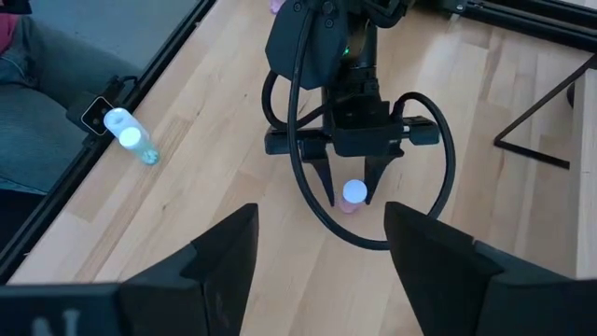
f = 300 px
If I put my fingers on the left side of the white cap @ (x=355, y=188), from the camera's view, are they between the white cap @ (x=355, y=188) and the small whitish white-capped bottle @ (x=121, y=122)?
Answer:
Yes
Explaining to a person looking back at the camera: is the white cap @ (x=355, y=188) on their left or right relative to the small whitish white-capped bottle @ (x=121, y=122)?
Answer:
Left
